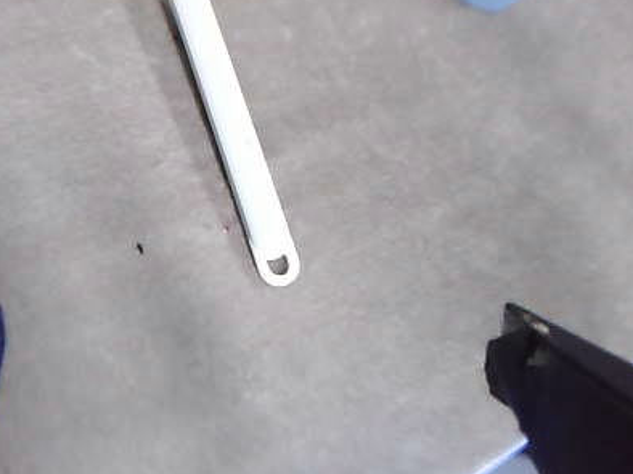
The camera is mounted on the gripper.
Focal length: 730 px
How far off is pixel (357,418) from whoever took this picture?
~12.8 inches
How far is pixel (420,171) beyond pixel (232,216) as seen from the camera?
~2.1 inches
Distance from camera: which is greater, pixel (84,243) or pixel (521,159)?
pixel (521,159)
